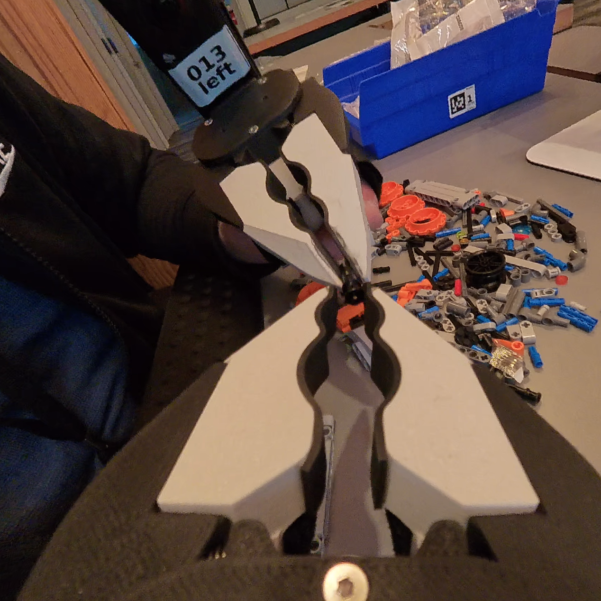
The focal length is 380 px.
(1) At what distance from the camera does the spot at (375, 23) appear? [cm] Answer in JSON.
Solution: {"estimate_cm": 152.9}
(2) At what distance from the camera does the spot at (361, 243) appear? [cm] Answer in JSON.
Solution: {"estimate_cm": 16.1}
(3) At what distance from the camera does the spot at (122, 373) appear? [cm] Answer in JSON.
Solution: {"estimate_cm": 32.2}
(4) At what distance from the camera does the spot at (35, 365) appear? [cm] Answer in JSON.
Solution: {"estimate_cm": 27.6}
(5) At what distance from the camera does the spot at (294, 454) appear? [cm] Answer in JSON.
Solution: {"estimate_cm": 7.0}
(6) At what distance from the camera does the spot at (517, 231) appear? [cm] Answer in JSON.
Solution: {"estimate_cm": 32.0}
